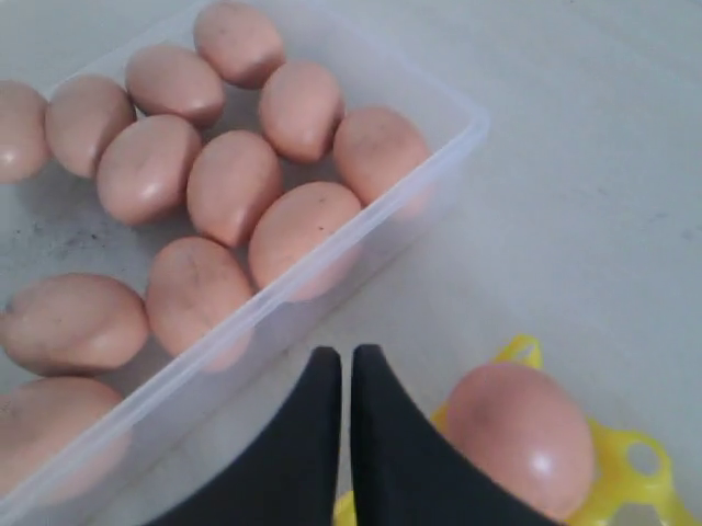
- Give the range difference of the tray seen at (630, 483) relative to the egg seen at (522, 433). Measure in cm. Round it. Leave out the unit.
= 3
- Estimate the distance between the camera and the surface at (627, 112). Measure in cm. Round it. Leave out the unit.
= 29
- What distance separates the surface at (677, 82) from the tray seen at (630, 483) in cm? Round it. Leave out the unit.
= 22
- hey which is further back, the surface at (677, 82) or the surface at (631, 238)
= surface at (677, 82)
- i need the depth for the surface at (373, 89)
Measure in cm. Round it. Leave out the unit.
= 27
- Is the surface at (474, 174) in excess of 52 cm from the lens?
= no
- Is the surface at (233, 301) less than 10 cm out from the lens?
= no
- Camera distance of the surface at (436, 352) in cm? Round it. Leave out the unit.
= 23
